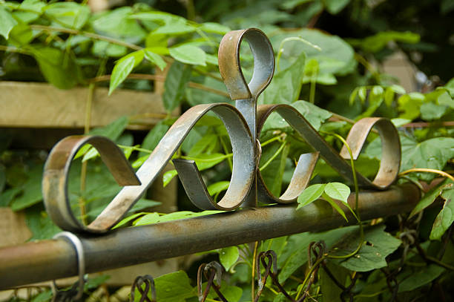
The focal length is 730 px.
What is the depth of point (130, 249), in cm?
67.4
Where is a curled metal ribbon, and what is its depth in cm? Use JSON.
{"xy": [241, 144], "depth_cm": 79.4}
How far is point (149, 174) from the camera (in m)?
0.70
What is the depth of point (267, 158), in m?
1.04
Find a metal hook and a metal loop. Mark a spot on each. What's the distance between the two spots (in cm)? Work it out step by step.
Metal hook: at (235, 65), depth: about 77.2 cm
Metal loop: at (149, 171), depth: about 70.6 cm
Difference in the image plane: about 13.9 cm
Depth difference = 77.2 - 70.6 = 6.6 cm
Total distance = sqrt(difference in the image plane^2 + depth difference^2) = sqrt(13.9^2 + 6.6^2) = 15.4 cm
